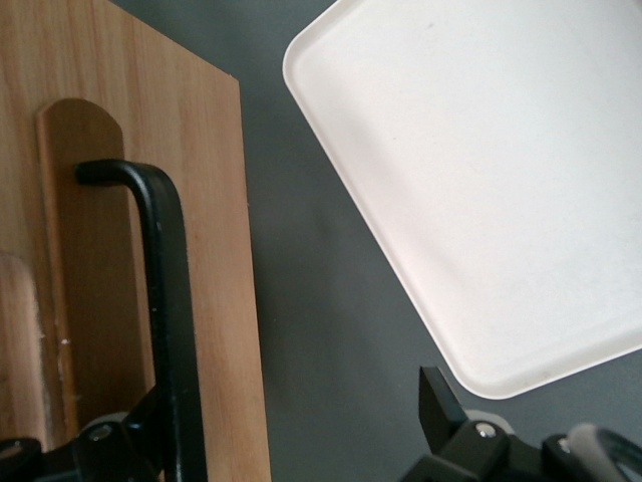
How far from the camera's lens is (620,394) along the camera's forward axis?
31.1cm

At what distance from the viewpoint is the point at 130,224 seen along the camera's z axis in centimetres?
14.7

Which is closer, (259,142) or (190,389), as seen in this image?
(190,389)

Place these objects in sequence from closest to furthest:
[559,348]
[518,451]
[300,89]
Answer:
[518,451] → [559,348] → [300,89]

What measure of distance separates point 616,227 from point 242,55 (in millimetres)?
381

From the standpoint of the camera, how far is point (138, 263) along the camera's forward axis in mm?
149

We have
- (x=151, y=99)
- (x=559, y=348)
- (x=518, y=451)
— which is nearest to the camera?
(x=518, y=451)

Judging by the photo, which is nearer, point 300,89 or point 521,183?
point 521,183

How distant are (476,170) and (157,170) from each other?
0.282 meters

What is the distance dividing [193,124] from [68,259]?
94mm

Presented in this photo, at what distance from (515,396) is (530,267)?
11.6 centimetres

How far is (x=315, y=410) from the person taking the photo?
411 millimetres

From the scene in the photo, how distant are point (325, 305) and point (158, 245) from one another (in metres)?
0.293

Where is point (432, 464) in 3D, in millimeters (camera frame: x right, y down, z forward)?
(21, 45, 77)

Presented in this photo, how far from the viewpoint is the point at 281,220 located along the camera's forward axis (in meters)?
0.406

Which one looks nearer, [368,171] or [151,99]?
[151,99]

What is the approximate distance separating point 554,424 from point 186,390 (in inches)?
13.40

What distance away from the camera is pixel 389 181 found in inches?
14.24

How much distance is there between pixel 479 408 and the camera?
1.153 feet

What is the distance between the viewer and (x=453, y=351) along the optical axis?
1.159 ft

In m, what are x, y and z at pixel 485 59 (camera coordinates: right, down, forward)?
(0.135, -0.154, 0.325)

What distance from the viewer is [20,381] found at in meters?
0.116

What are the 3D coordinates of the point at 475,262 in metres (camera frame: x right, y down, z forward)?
(0.133, 0.019, 0.341)
